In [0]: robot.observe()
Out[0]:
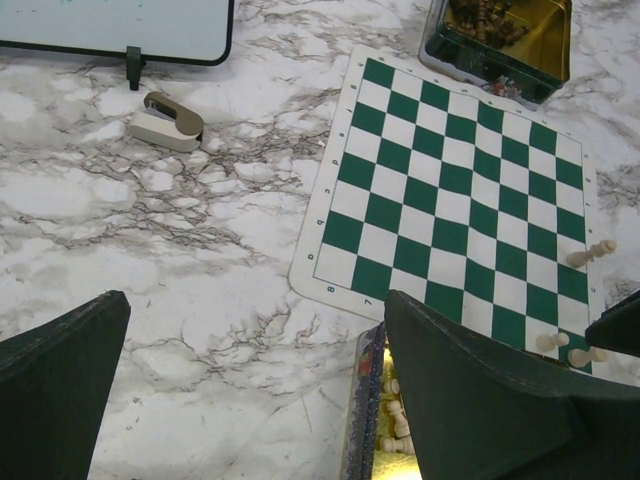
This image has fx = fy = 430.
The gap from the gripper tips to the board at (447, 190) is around 38 centimeters.
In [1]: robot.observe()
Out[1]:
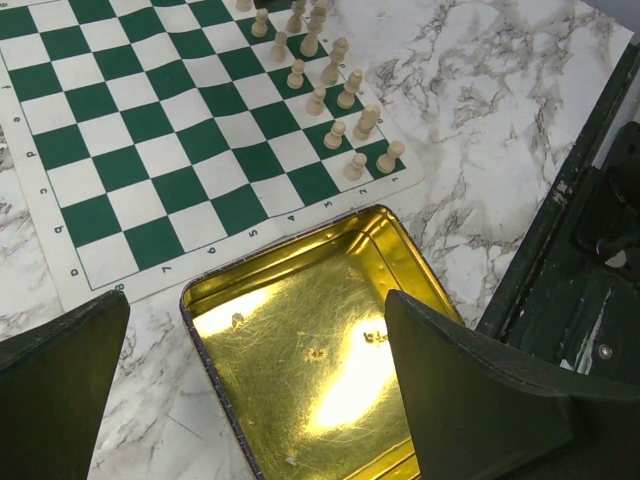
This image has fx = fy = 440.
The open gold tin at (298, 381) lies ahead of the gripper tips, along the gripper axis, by 4 centimeters.
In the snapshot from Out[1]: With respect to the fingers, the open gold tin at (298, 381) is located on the right.
